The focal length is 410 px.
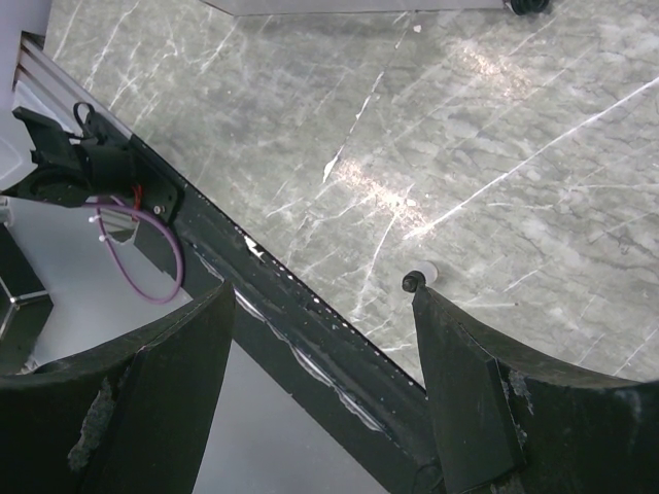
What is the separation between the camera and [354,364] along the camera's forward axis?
40.4cm

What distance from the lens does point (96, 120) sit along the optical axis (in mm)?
535

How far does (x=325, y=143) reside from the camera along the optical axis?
38.6 cm

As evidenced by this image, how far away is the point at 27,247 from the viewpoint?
0.683m

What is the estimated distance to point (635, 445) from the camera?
43 mm

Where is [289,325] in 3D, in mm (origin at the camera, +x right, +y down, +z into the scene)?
(-51, 87, 436)

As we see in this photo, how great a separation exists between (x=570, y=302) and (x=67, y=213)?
0.669 m

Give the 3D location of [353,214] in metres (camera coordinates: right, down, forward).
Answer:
(0.016, -0.029, 0.383)

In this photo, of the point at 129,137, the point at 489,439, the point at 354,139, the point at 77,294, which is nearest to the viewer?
the point at 489,439

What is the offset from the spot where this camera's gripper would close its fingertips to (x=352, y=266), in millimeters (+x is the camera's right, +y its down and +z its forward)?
(20, 2, 242)

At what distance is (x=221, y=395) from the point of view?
0.501 meters

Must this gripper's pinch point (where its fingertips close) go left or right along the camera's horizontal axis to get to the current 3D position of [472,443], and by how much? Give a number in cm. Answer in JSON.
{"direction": "right", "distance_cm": 3.4}

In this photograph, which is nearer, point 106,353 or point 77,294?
point 106,353

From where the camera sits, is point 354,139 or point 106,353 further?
point 354,139

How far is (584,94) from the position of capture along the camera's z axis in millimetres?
282

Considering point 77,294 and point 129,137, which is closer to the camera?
point 129,137

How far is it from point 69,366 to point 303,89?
359mm

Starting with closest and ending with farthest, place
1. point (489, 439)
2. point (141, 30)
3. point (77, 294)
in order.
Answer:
point (489, 439)
point (141, 30)
point (77, 294)

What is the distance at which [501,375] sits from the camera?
7.2cm

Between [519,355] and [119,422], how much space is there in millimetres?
78

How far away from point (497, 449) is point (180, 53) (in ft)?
1.670

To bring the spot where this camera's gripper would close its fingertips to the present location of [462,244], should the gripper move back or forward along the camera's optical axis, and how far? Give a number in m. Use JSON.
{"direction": "forward", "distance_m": 0.188}

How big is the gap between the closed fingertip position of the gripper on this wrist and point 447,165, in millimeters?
226

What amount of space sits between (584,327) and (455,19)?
0.846 feet

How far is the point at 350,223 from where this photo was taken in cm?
38.5

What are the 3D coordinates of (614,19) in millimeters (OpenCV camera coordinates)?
(186, -151, 268)

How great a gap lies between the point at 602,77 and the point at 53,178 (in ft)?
1.610
